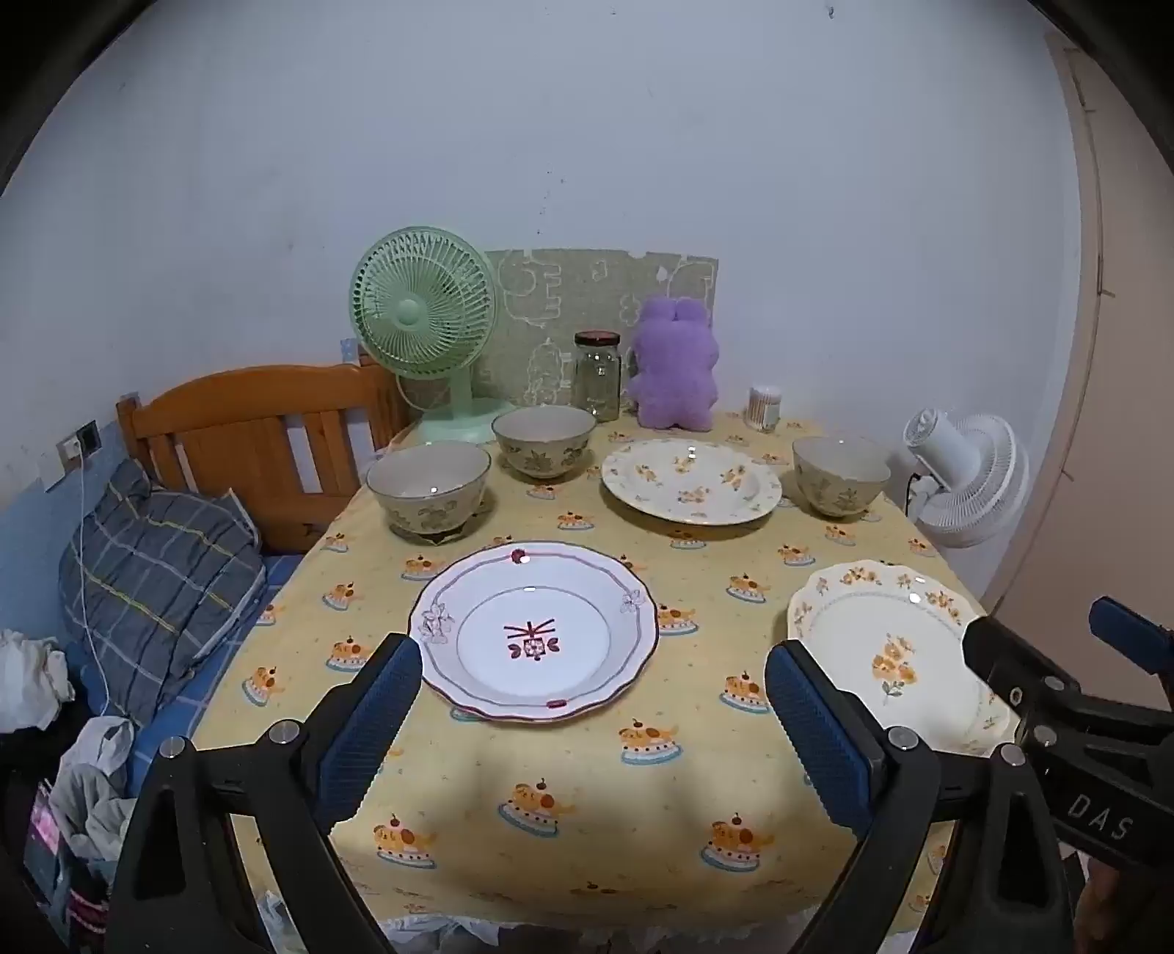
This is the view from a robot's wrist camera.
Does sliding the yellow cloth near (621, 859) across to the purple plush near (674, 346) bring it closer to the camera or take it farther from the camera?
[a] closer [b] farther
b
Would a person carrying the green fan near (422, 286) over to the purple plush near (674, 346) have to move it toward the right or the left side of the photo?
[a] right [b] left
a
The green fan near (422, 286) doesn't move. Which direction in the frame, up or down, does the yellow cloth near (621, 859) have to travel to reach it?
[a] down [b] up
b
Down or up: in the picture, where is the green fan near (422, 286) compared with the flowered plate near (536, 630)?
[a] up [b] down
a
Toward the purple plush near (674, 346), does the yellow cloth near (621, 859) need to move up or down in the image?
[a] down [b] up
b
From the camera's view, does the yellow cloth near (621, 859) sit to the right or to the left of the green fan near (422, 286)?
[a] right [b] left
a
hey, quick one: if someone slid the purple plush near (674, 346) over to the flowered plate near (536, 630), would it be getting closer to the camera or farther from it?
[a] farther [b] closer
b
Based on the photo, is the purple plush near (674, 346) narrow enough to grip with fingers that open to 20 centimetres?
[a] No [b] Yes
b
